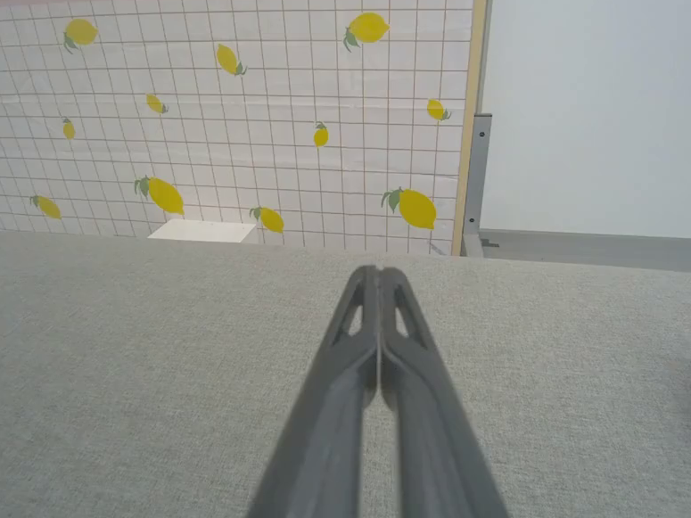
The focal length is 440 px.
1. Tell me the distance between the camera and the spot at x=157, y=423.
~27.1 cm.
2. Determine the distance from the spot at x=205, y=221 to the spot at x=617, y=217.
~98.2 cm.
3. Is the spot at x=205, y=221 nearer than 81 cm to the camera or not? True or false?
False.
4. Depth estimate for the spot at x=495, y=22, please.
~86.9 cm.
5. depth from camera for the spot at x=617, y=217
~102.2 cm.
